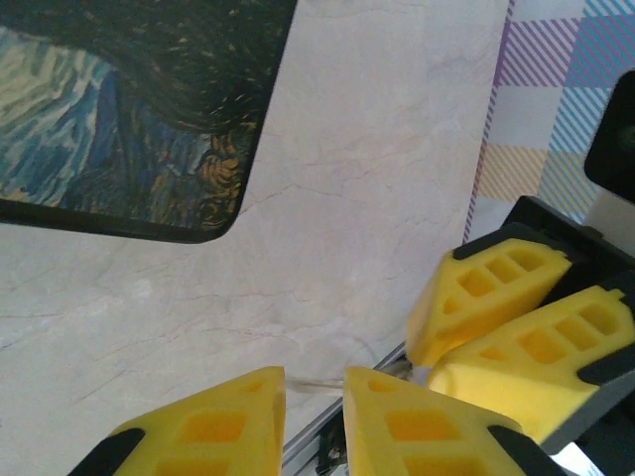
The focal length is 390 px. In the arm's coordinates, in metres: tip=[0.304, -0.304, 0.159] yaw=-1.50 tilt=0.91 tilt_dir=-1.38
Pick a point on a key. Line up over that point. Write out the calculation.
Key: pixel (316, 383)
Where the gripper would land: (70, 251)
Error right in the image ≈ 0.172 m
Error up in the image ≈ -0.188 m
Image right, in the arm's axes = (cos(yaw), sin(yaw)) = (cos(-1.50), sin(-1.50)) = (0.071, -0.997)
Image up, in the arm's axes = (-sin(yaw), cos(yaw)) = (0.997, 0.071)
Move = error right · image right + error up · image up = 0.172 · (0.071, -0.997) + (-0.188) · (0.997, 0.071) = (-0.175, -0.185) m
Target = tip + move = (0.304, -0.304) + (-0.175, -0.185) = (0.129, -0.489) m
Distance to move = √((-0.175)² + (-0.185)²) = 0.255 m
Lined up already (within 0.02 m)? 0.255 ≥ 0.02, so no
